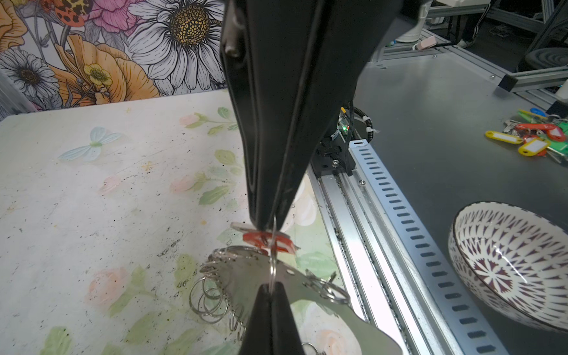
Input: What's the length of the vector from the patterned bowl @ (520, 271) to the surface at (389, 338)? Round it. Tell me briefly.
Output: Around 16cm, point to point.
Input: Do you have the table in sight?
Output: Yes
